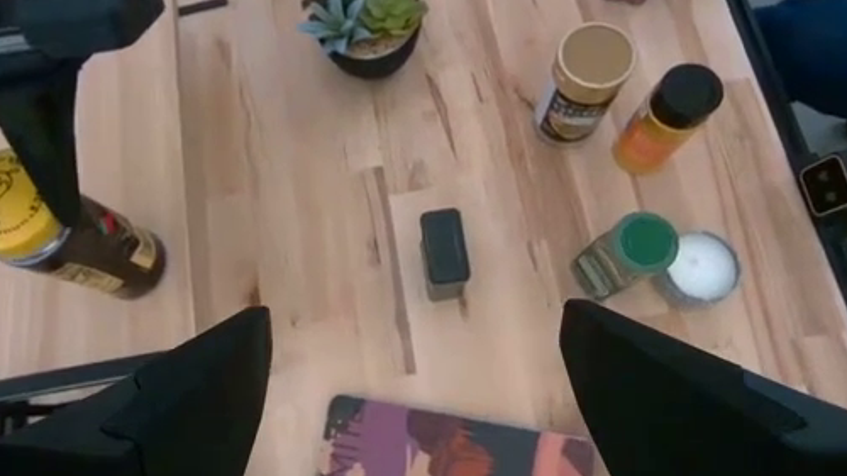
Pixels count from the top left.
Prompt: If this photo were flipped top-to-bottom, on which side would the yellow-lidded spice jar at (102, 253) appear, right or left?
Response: left

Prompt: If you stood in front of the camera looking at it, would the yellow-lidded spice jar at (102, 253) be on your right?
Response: yes

